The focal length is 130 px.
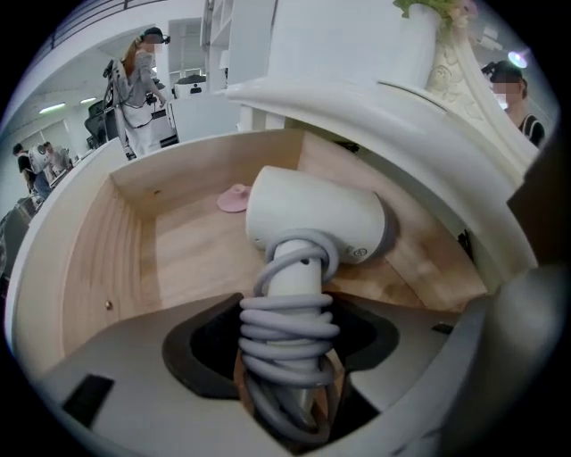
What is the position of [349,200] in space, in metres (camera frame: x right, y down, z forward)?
(0.046, -0.018, 0.089)

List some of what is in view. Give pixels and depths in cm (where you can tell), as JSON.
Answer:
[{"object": "small pink disc", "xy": [234, 199], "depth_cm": 16.0}, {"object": "open drawer", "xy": [108, 260]}, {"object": "white hair dryer", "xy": [317, 219], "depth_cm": 8.7}]

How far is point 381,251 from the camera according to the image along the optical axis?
13.8 centimetres

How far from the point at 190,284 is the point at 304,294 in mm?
98

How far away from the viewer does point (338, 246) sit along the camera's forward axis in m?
0.093

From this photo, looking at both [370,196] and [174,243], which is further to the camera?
[174,243]

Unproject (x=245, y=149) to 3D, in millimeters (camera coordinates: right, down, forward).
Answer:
(-46, -93, 147)

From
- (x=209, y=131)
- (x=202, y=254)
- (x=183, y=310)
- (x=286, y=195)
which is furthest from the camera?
(x=209, y=131)

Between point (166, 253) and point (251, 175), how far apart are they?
140 mm

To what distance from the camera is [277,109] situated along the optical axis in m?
0.090

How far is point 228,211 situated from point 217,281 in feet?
0.264

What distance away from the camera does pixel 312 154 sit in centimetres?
17.4

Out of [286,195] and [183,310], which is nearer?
[183,310]

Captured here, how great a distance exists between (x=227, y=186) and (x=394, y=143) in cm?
17.7

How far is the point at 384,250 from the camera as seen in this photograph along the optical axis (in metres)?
0.135

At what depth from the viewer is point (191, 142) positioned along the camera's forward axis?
0.352 feet

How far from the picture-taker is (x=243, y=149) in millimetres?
145

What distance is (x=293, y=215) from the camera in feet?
0.285
